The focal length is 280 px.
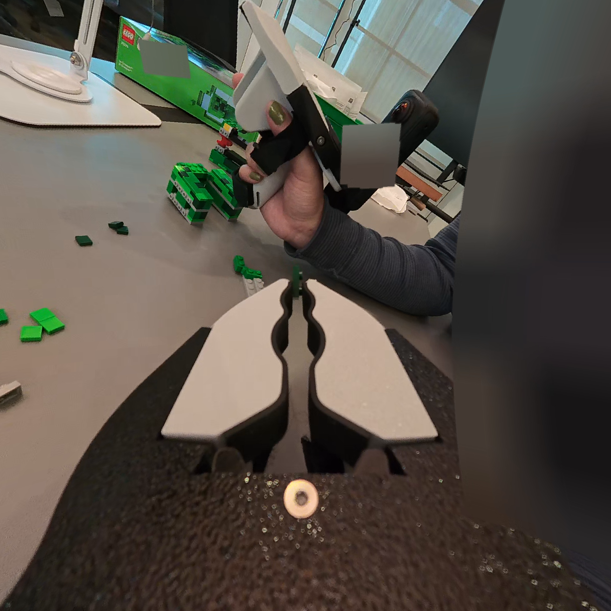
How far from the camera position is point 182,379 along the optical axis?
76 millimetres

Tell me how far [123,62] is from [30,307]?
0.55m

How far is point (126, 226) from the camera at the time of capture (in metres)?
0.24

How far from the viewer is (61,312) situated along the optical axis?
0.16m

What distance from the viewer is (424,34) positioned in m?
3.31

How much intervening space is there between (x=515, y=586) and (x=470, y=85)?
10.714 ft

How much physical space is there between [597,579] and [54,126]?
535 millimetres

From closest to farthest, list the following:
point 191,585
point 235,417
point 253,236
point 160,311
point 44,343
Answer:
point 191,585 < point 235,417 < point 44,343 < point 160,311 < point 253,236

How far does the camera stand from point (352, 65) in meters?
3.65

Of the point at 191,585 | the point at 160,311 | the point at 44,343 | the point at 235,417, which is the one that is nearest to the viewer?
the point at 191,585

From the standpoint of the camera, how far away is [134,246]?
0.739ft

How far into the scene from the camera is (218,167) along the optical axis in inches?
16.53

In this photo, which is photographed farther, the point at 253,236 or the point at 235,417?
the point at 253,236

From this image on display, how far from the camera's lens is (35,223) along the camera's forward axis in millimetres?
192

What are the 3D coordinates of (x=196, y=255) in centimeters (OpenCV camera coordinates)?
(-10.1, -4.6, 25.7)

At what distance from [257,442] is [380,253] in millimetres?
284

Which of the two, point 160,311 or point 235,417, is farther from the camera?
point 160,311

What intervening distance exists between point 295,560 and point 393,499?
19 millimetres

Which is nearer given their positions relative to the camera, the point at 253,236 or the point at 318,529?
the point at 318,529

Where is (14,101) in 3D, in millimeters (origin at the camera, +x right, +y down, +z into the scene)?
(-288, -201, 269)

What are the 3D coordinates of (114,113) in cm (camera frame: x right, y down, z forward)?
(-25.0, -25.1, 36.0)

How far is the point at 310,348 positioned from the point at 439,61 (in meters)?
4.67

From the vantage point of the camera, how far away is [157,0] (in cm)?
255.9
